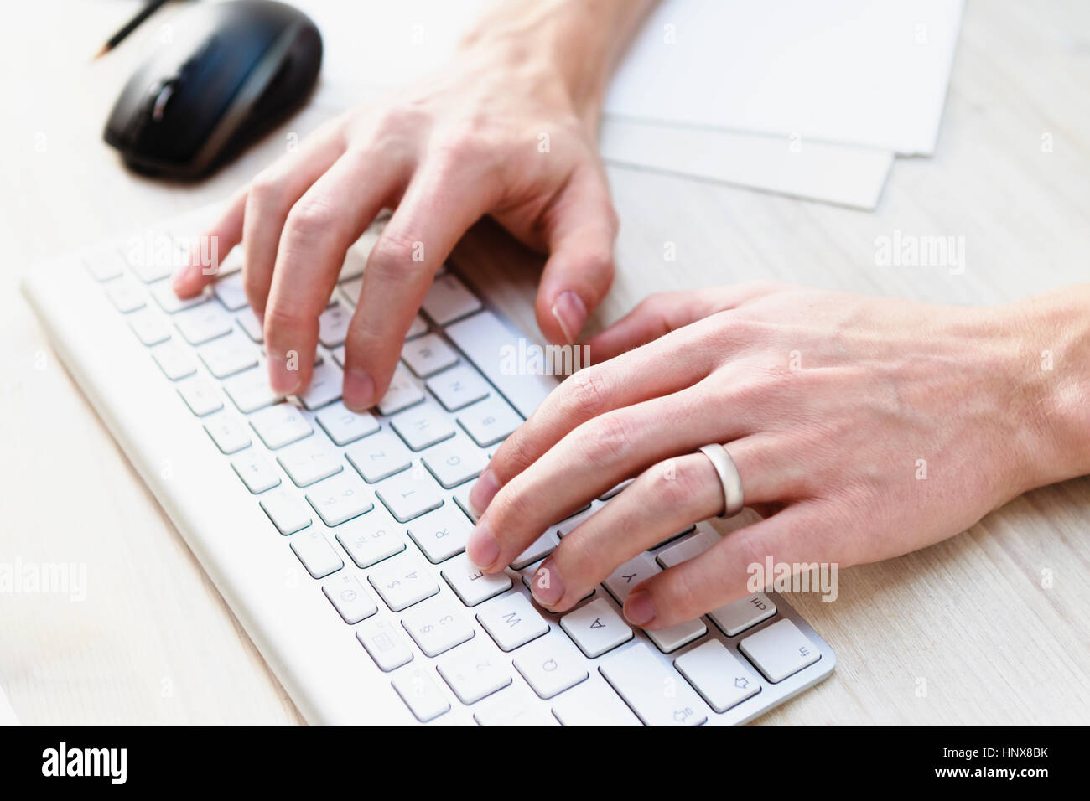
In real life, the white computer keyboard is about 259 mm long.
The distance of the white paper sheet at (751,160) from the keyboard key at (490,364) is about 151 mm.
